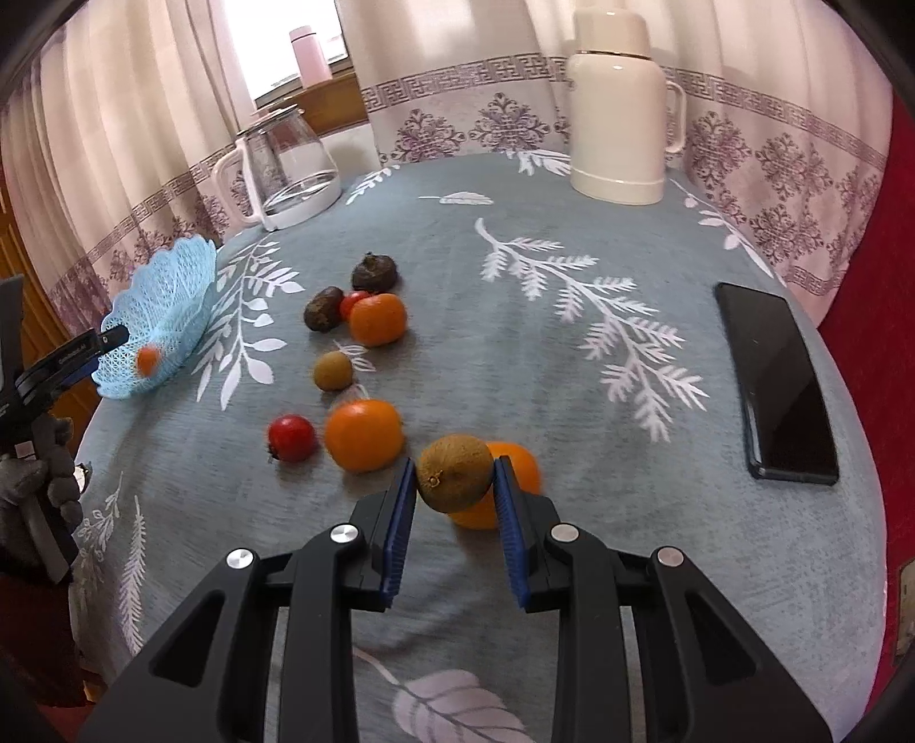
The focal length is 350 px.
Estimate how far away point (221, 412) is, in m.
0.234
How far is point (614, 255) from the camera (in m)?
0.270
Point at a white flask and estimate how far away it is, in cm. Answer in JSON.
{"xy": [617, 99], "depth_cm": 25.4}
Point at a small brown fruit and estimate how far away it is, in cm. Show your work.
Position in the image: (456, 465)
Edges: (455, 434), (455, 511)
Apparent size = 511 - 434 = 77 px
Real size ≈ 2.6 cm
Depth = focal length · real size / apparent size = 350 · 2.6 / 77 = 11.8 cm
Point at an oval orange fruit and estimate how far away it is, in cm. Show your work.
Position in the image: (363, 434)
Edges: (356, 401), (370, 471)
Apparent size = √((370 - 356)² + (471 - 401)²) = 71 px
Real size ≈ 3.6 cm
Depth = focal length · real size / apparent size = 350 · 3.6 / 71 = 17.7 cm
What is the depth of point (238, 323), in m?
0.316
